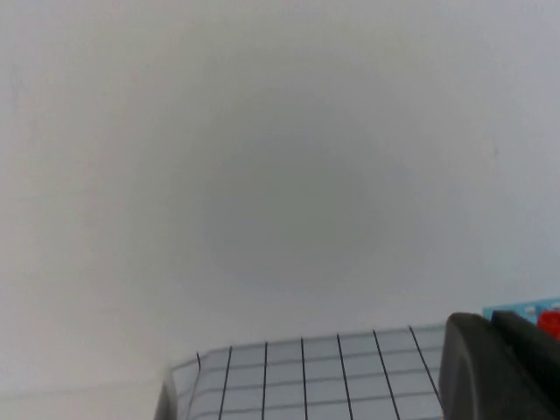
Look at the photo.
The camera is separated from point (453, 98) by 593 millimetres.
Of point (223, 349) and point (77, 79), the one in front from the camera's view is point (77, 79).
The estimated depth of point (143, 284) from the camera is 670 millimetres.
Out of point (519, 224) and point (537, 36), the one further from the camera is point (519, 224).
